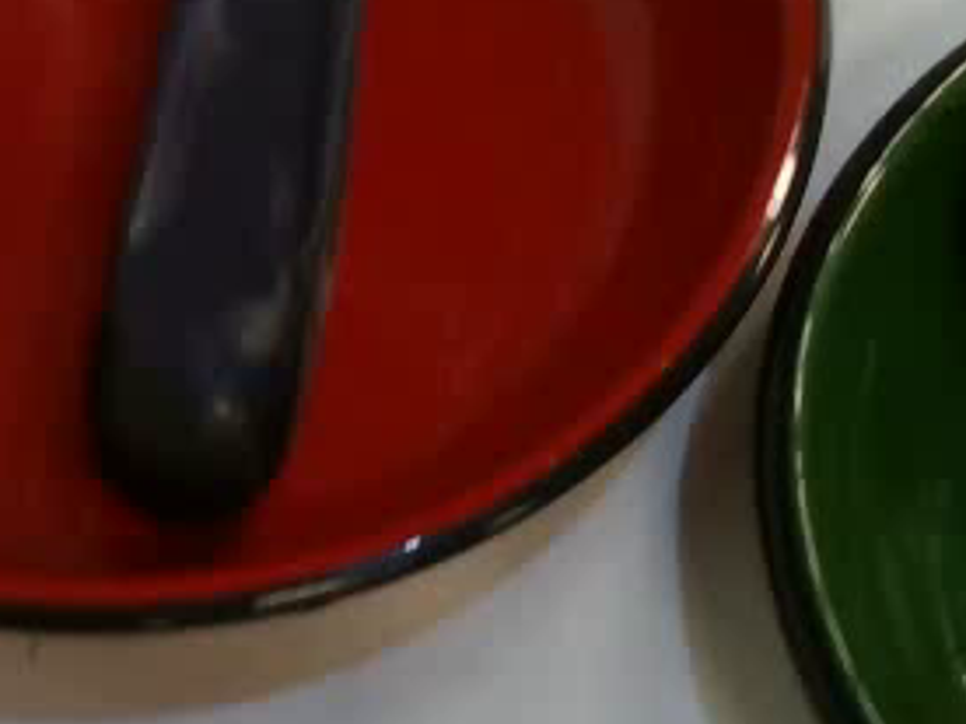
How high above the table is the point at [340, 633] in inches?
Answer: 0.0 inches
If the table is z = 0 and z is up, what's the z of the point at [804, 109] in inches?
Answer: 1.3 inches
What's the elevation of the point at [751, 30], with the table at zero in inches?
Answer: 1.1 inches
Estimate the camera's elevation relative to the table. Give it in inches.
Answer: 13.0 inches
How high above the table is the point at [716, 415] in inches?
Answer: 0.0 inches
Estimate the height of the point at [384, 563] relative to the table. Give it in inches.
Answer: 1.3 inches
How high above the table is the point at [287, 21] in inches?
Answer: 1.6 inches
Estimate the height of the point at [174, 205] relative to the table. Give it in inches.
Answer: 1.6 inches
